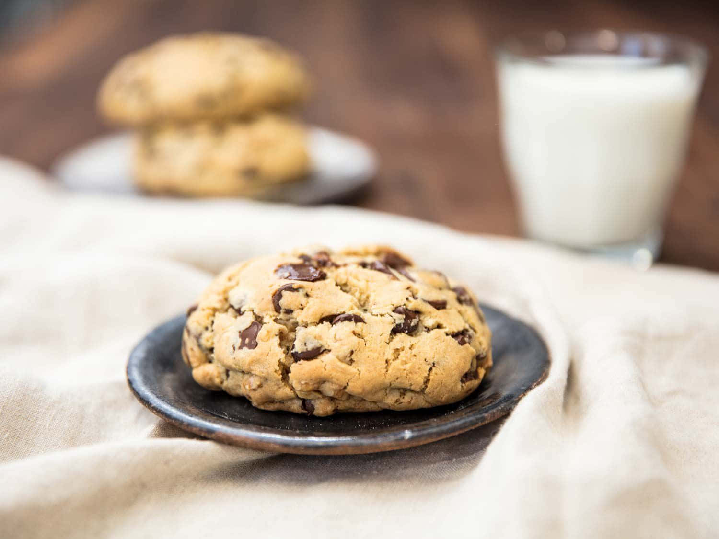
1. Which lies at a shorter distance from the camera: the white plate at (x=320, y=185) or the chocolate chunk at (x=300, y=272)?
chocolate chunk
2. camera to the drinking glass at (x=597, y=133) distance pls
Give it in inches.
20.8
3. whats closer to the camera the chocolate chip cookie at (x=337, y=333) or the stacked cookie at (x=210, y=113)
chocolate chip cookie
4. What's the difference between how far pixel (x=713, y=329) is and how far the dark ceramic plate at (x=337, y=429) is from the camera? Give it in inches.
2.2
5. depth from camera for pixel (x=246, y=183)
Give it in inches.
24.0
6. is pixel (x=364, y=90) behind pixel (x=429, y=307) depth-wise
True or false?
true
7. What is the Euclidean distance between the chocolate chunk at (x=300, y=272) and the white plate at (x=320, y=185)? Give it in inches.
9.6
